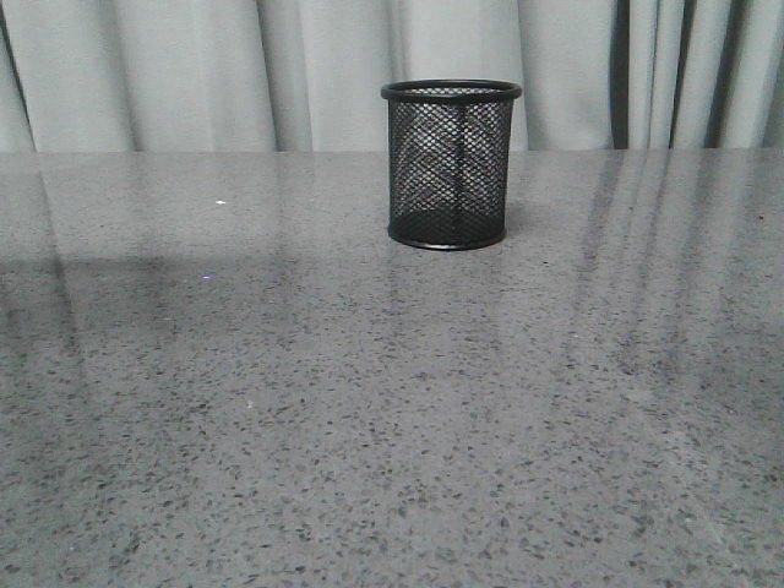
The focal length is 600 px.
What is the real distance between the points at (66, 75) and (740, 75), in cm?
73.4
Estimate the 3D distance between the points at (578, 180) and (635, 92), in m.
0.113
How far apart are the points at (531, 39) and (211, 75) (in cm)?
35.6
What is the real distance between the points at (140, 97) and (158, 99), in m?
0.021
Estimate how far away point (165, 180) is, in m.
0.725
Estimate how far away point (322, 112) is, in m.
0.655
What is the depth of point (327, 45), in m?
0.626
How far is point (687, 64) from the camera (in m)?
0.670
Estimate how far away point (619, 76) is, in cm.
76.5
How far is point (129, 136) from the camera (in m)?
0.675
